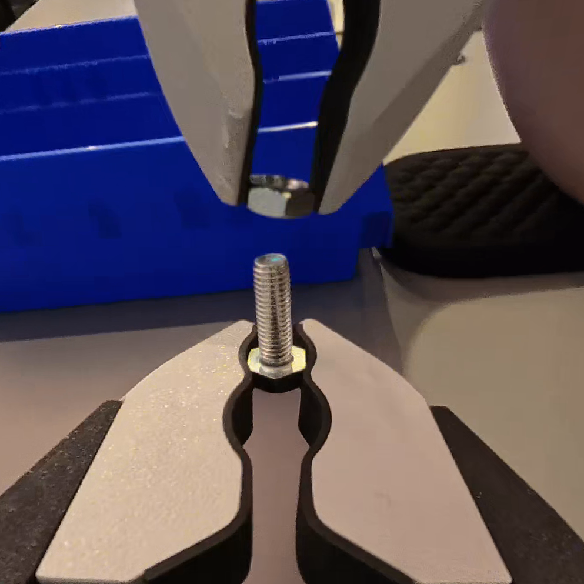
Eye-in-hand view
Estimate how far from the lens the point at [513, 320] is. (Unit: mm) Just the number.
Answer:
261
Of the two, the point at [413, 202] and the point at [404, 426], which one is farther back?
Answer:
point at [413, 202]
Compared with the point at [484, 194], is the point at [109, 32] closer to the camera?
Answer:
no
